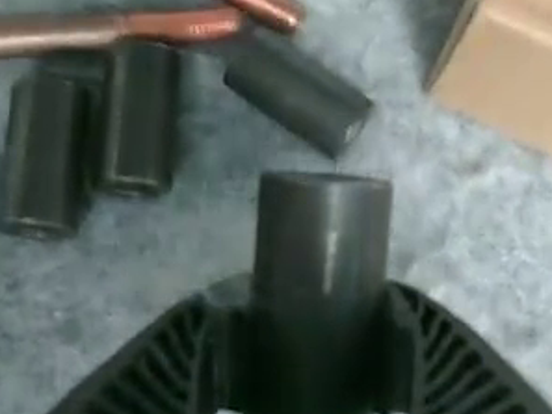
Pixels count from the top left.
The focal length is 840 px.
**Tell me which of point column 287, row 318 and point column 45, row 86 sits nearer to the lens.**
Point column 287, row 318

**Estimate the camera's range to point column 500, row 184. Roughly is fine.**
212 millimeters

**What is the Euclidean distance between point column 445, row 173 and point column 318, row 318? Roughly is fine.**
110 millimeters

**Depth of point column 445, row 173 from the viewer? Roughly is fine.**
212 millimeters

**Could you check which is nearer to the camera, point column 346, row 36 or point column 318, row 318?**
Point column 318, row 318

**What's the distance from my viewpoint to point column 236, row 232? Roughly is fine.**
205 millimeters

